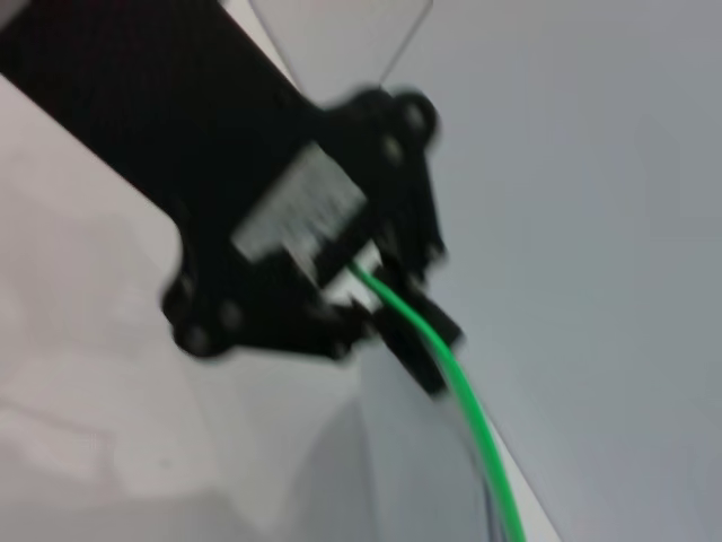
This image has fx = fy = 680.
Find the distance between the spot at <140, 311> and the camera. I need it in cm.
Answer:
Approx. 33 centimeters.
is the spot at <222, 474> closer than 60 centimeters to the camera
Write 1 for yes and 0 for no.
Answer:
1
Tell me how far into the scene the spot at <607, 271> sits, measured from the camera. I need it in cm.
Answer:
Approx. 39 centimeters.
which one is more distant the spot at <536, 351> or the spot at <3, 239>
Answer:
The spot at <536, 351>.
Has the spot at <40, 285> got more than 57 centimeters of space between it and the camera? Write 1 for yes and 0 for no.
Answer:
0
